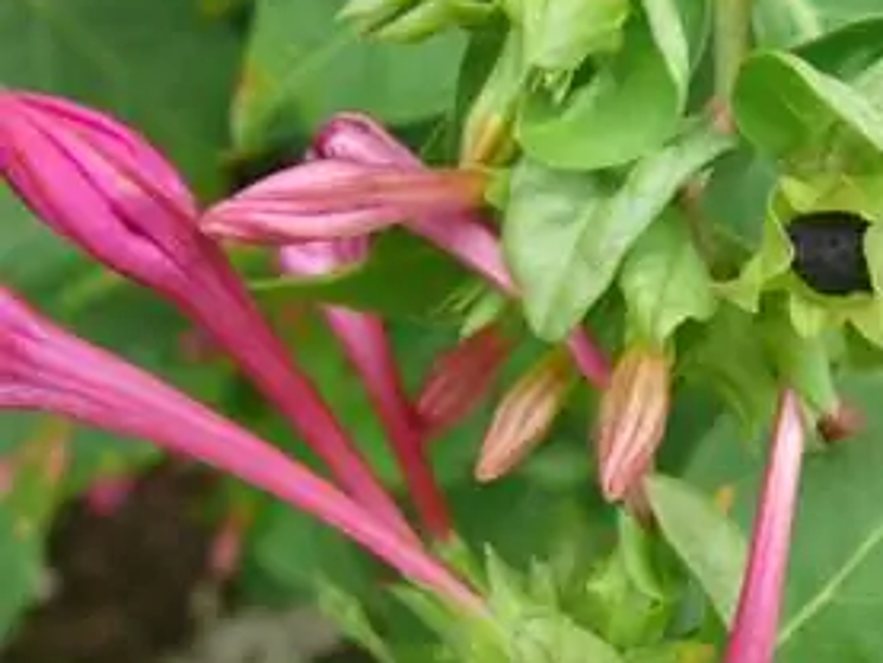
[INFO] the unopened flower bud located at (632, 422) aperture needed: 0.4 centimetres
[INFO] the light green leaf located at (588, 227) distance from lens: 24.6 centimetres
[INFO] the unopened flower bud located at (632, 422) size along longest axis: 1.0 centimetres
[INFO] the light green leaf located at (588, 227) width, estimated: 0.9 centimetres
